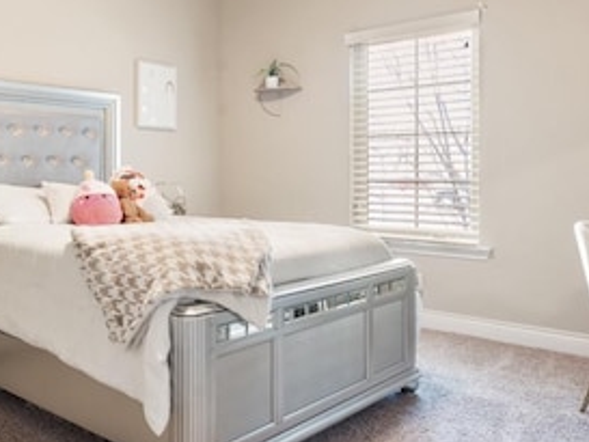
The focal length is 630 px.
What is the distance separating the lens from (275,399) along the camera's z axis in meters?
2.31

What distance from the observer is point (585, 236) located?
3.14 m

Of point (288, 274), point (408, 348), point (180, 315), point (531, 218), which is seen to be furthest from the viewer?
point (531, 218)

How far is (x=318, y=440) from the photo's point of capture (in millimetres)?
2655

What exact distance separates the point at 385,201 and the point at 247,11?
199 centimetres

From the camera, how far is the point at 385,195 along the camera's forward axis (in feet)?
15.7

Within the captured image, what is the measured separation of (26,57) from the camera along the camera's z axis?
12.5ft

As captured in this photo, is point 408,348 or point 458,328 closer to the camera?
point 408,348

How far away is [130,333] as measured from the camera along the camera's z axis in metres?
1.97

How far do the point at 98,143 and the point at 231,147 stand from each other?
59.4 inches

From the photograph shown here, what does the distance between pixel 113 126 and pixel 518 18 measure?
2681 mm

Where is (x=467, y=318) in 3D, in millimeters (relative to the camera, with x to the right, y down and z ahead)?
(1062, 622, 4535)

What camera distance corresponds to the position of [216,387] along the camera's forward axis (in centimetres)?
204

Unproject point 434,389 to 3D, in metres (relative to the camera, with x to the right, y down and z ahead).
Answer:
(0.64, 0.82, 3.40)

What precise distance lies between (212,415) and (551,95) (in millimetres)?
3088

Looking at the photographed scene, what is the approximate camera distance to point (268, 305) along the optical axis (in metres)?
2.11

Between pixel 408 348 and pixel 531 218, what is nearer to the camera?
pixel 408 348

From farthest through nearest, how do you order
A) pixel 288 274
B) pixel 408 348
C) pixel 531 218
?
pixel 531 218, pixel 408 348, pixel 288 274

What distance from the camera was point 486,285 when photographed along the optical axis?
4.45 metres

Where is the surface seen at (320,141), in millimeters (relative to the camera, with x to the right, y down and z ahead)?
(162, -618, 4957)

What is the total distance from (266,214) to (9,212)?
2478 mm

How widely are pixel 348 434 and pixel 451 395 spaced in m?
0.77

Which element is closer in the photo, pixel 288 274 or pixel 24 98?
pixel 288 274
